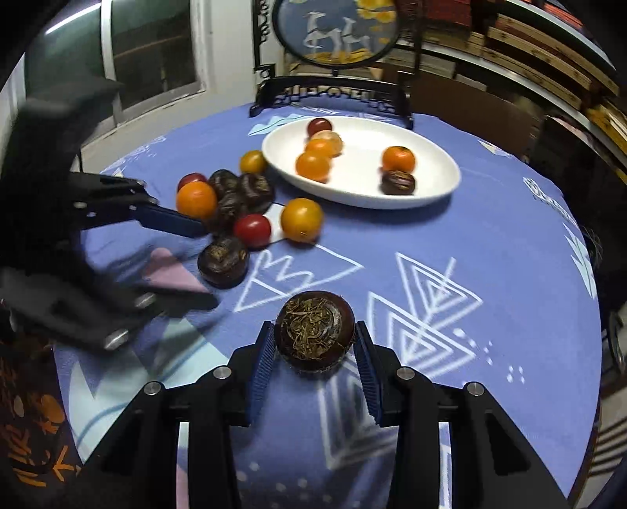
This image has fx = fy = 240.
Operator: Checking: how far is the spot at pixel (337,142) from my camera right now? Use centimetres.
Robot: 28 centimetres
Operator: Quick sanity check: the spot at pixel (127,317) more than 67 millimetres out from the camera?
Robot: yes
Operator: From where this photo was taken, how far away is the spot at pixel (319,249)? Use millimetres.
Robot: 203 millimetres
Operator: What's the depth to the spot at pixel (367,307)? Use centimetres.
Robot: 17 centimetres
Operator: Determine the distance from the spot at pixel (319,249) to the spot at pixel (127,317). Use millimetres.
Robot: 153 millimetres
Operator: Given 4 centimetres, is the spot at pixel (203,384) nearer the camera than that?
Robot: no
